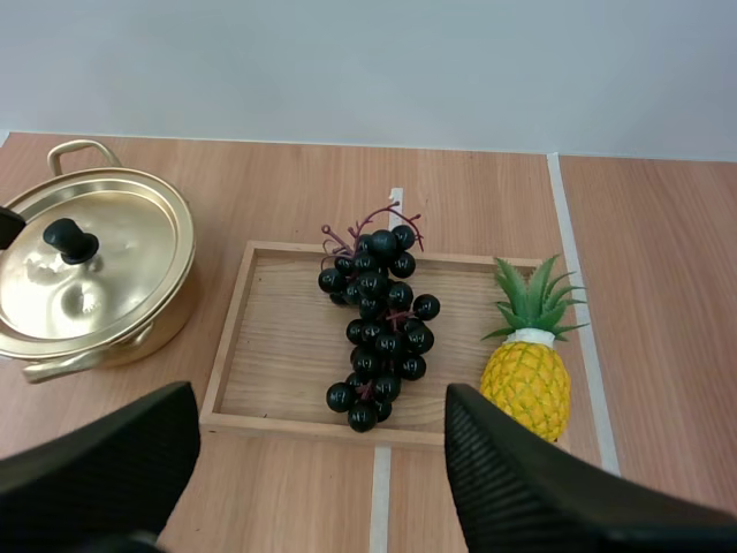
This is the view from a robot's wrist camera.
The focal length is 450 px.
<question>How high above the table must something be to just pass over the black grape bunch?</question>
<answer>approx. 7.1 cm</answer>
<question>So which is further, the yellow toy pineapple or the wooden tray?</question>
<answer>the wooden tray</answer>
